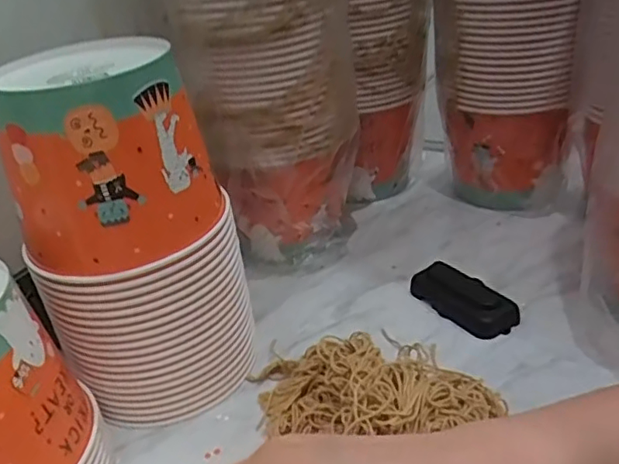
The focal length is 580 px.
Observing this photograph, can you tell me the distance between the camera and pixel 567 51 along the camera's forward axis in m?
0.49

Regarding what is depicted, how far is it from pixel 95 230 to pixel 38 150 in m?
0.06

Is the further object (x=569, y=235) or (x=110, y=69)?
(x=569, y=235)

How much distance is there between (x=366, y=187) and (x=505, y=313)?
11.53 inches

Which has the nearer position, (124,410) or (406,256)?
(124,410)

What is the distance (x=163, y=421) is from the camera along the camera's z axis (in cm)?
48.1

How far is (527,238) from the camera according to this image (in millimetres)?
657

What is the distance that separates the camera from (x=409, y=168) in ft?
2.64

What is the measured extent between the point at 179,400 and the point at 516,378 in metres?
0.28

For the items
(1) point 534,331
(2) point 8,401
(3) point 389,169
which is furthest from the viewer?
(3) point 389,169

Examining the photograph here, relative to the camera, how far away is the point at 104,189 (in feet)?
1.27

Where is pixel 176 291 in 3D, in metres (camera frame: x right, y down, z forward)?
(-0.101, 0.045, 0.440)

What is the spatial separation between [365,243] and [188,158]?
12.39 inches

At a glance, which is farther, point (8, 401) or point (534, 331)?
point (534, 331)

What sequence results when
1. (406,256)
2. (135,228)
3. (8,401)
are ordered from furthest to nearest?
(406,256) → (135,228) → (8,401)

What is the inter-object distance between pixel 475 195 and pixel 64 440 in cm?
53.7

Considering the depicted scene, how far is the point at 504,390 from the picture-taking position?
48.1 centimetres

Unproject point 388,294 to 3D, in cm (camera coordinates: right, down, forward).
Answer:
(8.1, 6.5, 60.5)

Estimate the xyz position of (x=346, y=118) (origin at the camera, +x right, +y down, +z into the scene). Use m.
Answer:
(0.040, -0.122, 0.627)

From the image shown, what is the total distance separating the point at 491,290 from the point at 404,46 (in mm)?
308

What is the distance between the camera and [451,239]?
0.68 meters

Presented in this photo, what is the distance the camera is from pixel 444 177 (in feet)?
2.62

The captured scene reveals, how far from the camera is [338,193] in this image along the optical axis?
0.65 meters
